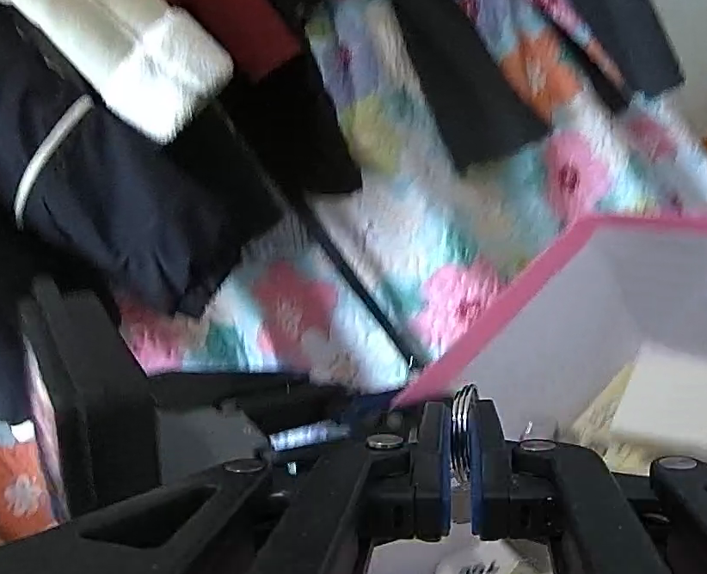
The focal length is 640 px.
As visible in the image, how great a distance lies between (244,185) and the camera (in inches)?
25.07

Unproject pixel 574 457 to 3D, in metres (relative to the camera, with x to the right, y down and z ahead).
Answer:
(0.033, 0.026, 0.092)

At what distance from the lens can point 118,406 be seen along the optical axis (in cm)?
17.0

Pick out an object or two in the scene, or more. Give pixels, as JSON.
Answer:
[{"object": "metal key ring", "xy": [464, 423]}]

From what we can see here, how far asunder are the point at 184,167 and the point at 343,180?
225mm

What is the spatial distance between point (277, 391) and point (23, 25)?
432mm

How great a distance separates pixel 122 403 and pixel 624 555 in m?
0.144

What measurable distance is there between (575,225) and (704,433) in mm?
139

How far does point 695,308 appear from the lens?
317 millimetres

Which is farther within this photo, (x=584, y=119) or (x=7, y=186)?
(x=584, y=119)

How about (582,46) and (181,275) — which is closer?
(181,275)

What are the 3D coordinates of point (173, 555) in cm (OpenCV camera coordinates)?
(-2.2, 3.1, 6.8)

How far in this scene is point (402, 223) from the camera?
2.885ft

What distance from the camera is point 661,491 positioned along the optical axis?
7.9 centimetres

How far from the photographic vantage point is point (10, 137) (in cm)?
49.9

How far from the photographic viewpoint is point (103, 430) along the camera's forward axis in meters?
0.169

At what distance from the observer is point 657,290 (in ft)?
1.097

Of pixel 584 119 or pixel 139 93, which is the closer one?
pixel 139 93
